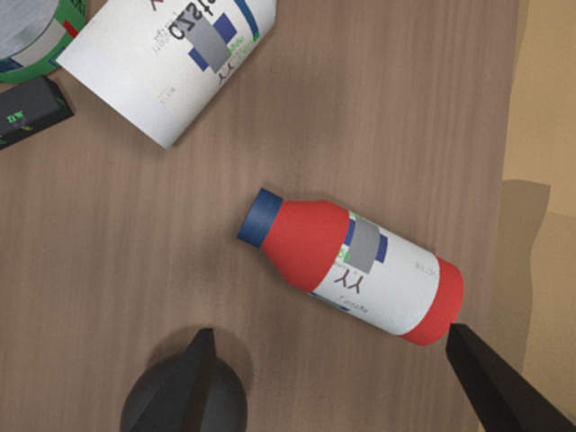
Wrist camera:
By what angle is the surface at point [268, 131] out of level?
0°

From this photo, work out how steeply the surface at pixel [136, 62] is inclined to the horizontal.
12°

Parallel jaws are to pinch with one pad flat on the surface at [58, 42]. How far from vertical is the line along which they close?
90°

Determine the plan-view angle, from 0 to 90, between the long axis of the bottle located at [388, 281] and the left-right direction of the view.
27°

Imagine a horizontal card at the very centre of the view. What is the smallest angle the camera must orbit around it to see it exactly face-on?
7°

